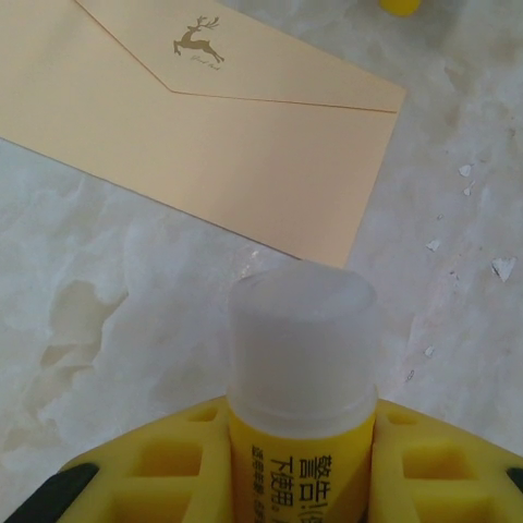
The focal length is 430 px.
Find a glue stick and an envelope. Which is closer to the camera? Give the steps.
Glue stick: pixel (303, 318), depth ≈ 6.0 cm
Envelope: pixel (180, 100), depth ≈ 20.9 cm
Depths: 6.0 < 20.9
Closer to the camera: glue stick
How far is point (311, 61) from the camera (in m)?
0.23
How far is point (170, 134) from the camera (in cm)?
20.6
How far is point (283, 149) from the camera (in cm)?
21.6
